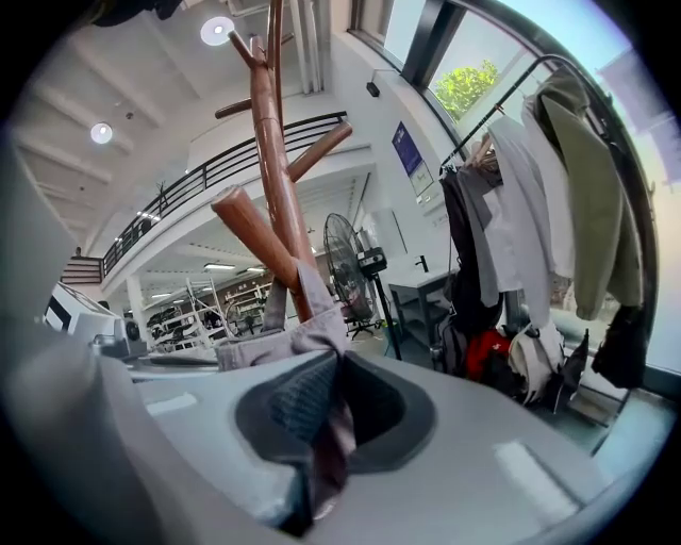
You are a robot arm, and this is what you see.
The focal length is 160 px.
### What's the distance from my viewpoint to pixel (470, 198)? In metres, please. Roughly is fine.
0.6 meters

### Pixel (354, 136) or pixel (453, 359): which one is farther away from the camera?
Pixel (354, 136)

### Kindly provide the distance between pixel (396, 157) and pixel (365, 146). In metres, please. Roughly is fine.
0.8 meters

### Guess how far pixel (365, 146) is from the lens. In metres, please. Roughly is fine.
1.9 meters

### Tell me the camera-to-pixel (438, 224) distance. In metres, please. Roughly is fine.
1.2 meters

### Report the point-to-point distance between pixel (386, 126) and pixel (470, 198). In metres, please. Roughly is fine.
1.4 meters

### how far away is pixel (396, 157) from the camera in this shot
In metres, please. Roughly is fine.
1.4 meters

